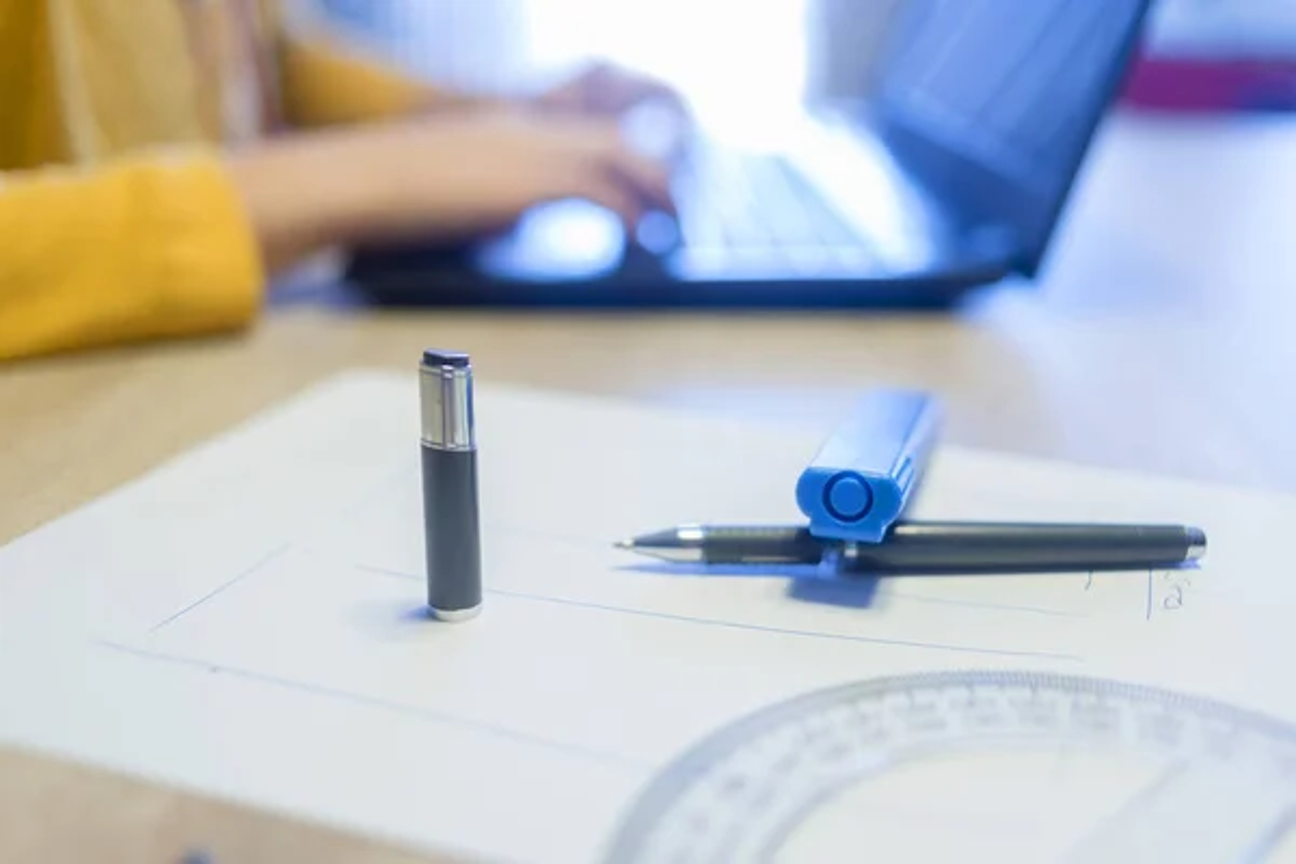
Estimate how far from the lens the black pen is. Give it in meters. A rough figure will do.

0.44 m

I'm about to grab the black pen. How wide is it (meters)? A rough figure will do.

0.01 m

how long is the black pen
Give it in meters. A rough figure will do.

0.12 m

